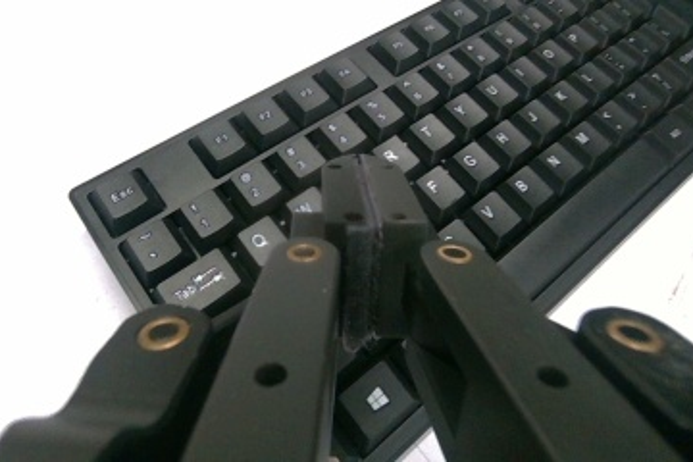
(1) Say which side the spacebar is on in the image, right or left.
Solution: Right
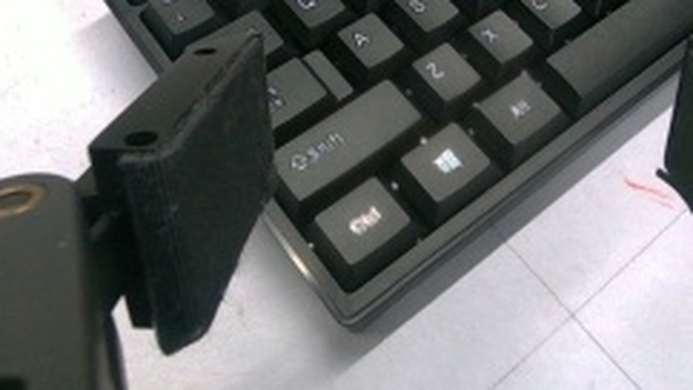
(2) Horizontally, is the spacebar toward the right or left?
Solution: Right
